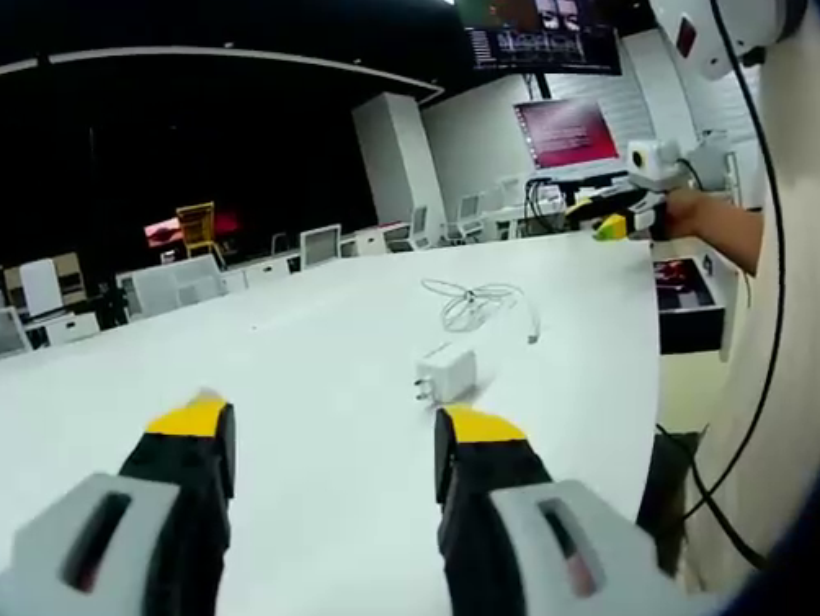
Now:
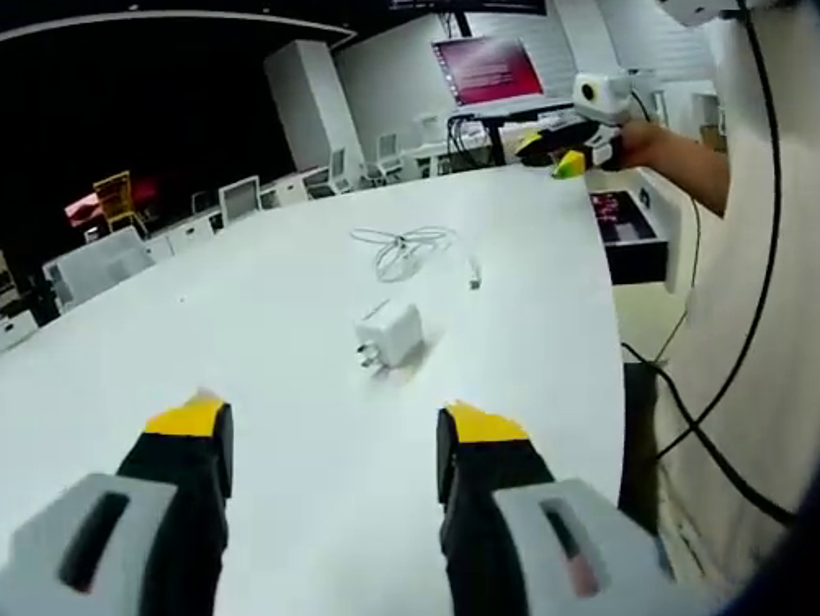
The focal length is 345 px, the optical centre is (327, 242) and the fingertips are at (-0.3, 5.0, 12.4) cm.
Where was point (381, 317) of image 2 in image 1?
[441, 357]
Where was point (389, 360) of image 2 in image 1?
[442, 396]
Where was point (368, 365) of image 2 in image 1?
[422, 398]
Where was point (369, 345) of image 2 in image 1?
[426, 380]
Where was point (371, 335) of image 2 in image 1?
[429, 371]
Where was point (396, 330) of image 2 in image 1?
[452, 369]
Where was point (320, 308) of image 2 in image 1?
[385, 348]
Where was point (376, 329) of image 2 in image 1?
[435, 366]
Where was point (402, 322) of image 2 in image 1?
[459, 363]
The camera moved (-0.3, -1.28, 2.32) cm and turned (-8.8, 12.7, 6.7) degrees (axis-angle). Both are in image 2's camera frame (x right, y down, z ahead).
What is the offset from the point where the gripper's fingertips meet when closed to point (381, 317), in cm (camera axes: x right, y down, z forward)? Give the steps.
Match in image 1: (441, 357)
Lens distortion: too large to triangulate
Estimated depth ≈ 24.8 cm
Right of the camera = (x − centre x) × depth / focal length = (381 − 327) × 24.8 / 345 = 3.9 cm
Down from the camera = (y − centre y) × depth / focal length = (317 − 242) × 24.8 / 345 = 5.4 cm
From the fingertips = (right, down, depth) − fingertips = (3.9, 5.4, 24.8) − (-0.3, 5.0, 12.4) = (4.2, 0.4, 12.4) cm
Between the fingers? no
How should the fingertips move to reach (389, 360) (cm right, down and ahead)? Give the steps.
Match in image 1: (442, 396)
Lens distortion: too large to triangulate
Estimated depth ≈ 23.7 cm
Right of the camera ≈ 4.5 cm
Down from the camera ≈ 8.5 cm
From the fingertips = (right, down, depth) − fingertips = (4.5, 8.5, 23.7) − (-0.3, 5.0, 12.4) = (4.8, 3.5, 11.3) cm
Between the fingers? no
